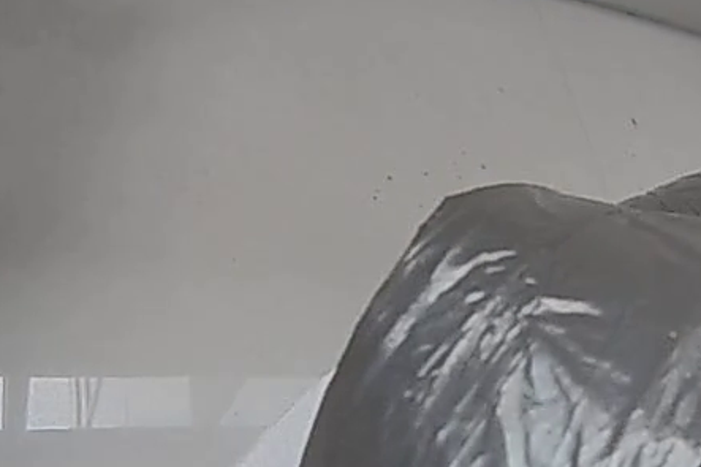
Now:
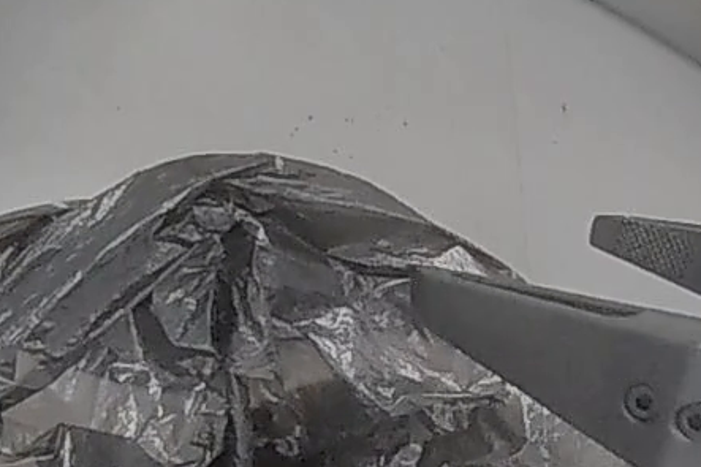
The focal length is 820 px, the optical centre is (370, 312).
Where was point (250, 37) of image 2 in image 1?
[315, 113]
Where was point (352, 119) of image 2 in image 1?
[430, 171]
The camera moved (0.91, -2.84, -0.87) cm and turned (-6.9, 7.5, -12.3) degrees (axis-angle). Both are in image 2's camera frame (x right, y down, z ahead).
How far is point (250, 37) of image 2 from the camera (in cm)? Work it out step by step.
In image 1: (315, 113)
Lens distortion: too large to triangulate
Estimated depth ≈ 53.2 cm
